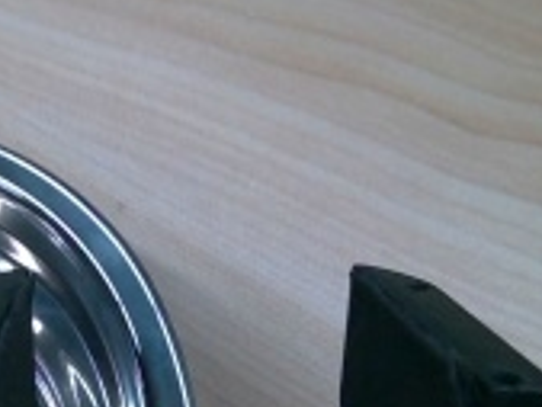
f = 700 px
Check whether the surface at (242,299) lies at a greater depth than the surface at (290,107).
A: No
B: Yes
A
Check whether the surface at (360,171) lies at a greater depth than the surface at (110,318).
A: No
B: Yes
B
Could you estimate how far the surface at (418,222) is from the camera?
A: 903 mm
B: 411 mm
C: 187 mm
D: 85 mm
C
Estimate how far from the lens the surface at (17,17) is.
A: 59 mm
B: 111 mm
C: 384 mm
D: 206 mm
D
